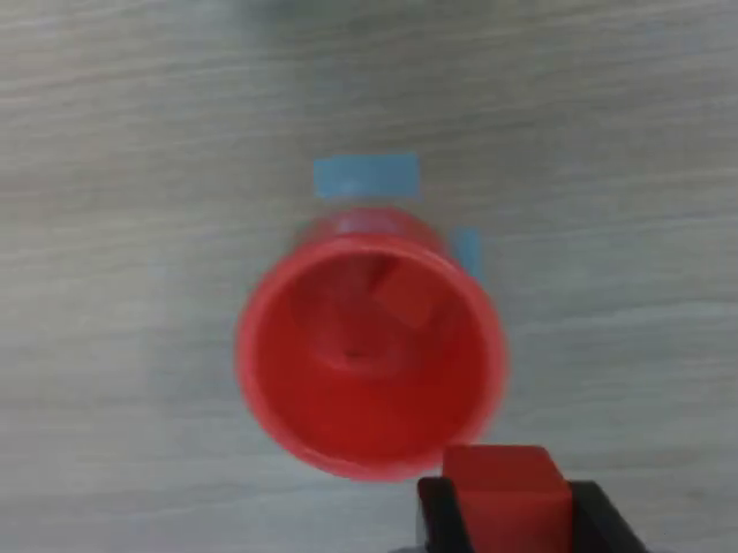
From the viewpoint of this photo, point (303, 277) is 12.0 in away.
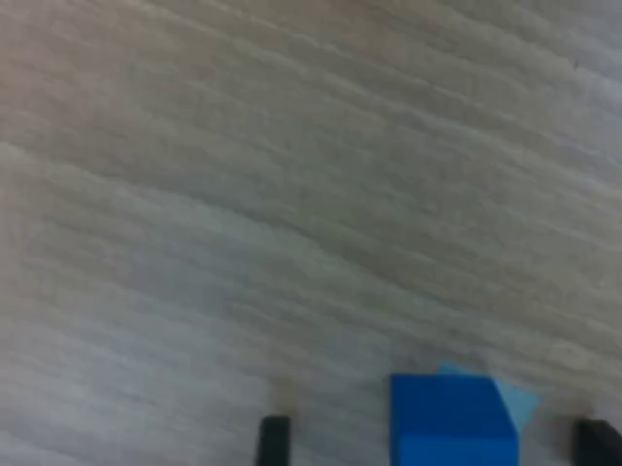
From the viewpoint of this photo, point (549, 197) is 5.4 in away.
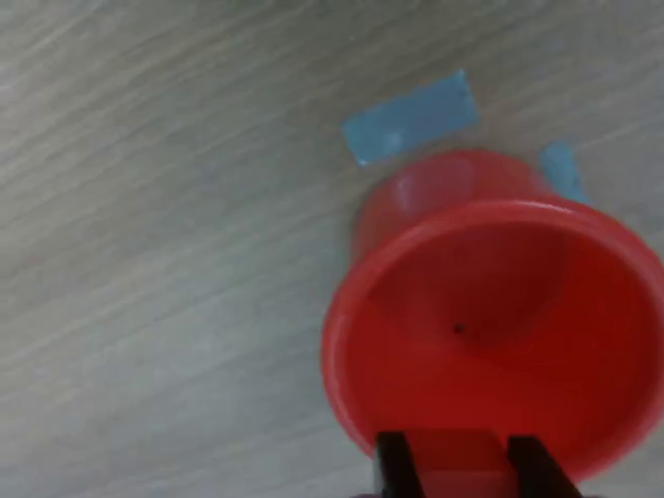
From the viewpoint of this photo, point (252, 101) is 8.5 in away.
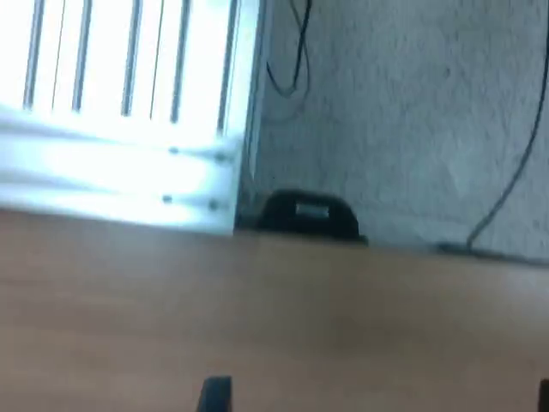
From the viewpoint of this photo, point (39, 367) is 15.4 in away.
